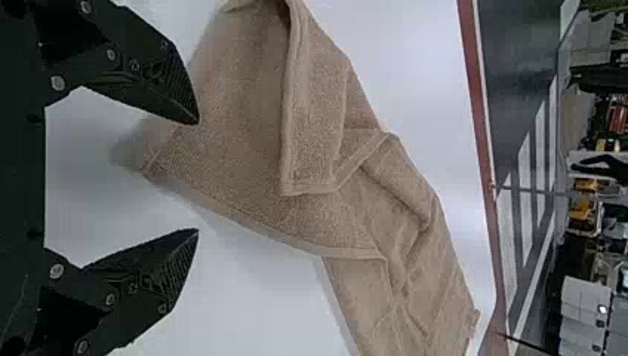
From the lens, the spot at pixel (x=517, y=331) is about 211.5 inches away.
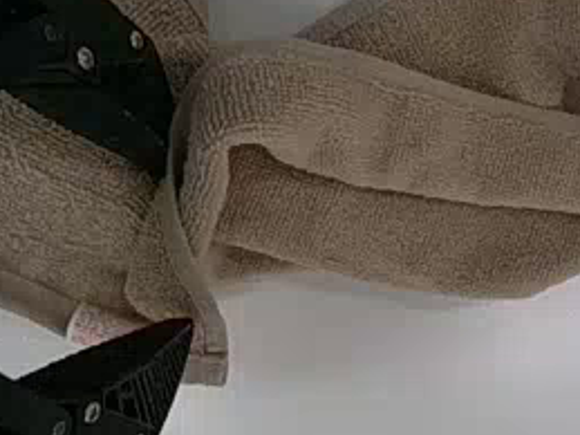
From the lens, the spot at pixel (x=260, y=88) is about 7.1 inches away.
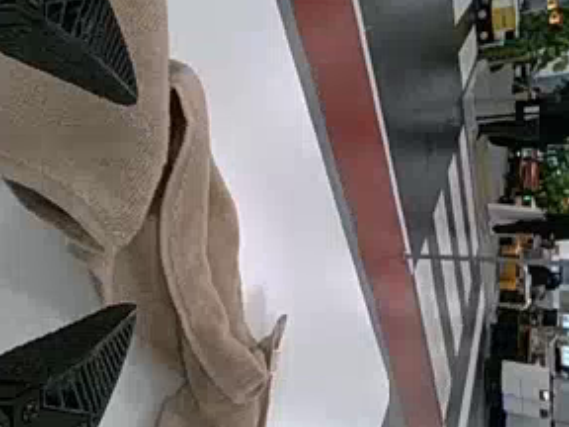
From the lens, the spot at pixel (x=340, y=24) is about 101.0 inches away.
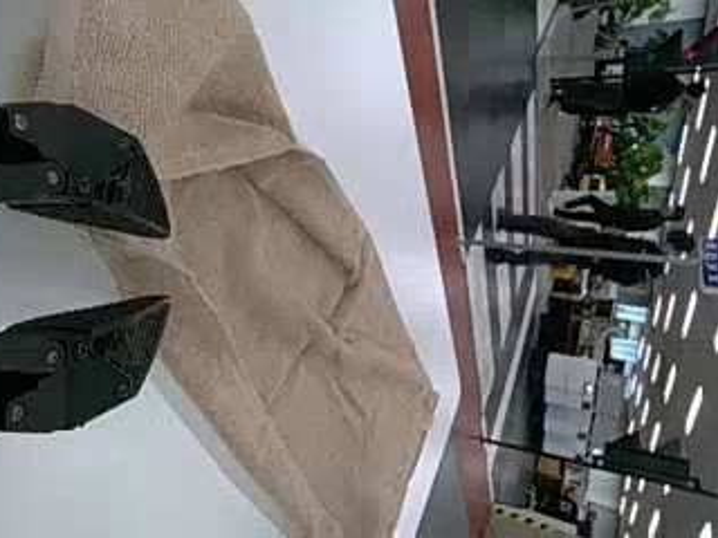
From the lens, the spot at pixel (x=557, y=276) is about 352.1 inches away.
